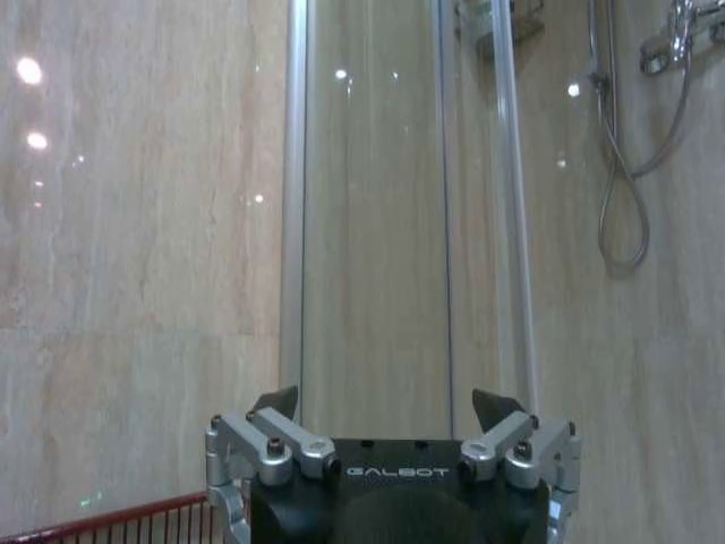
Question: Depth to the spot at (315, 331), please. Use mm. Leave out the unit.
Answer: 709

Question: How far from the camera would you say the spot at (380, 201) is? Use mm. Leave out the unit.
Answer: 610

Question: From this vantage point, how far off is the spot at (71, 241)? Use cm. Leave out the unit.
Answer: 55.0

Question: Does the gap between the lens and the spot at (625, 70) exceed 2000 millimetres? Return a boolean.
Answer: false

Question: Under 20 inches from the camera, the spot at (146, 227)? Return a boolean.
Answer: false

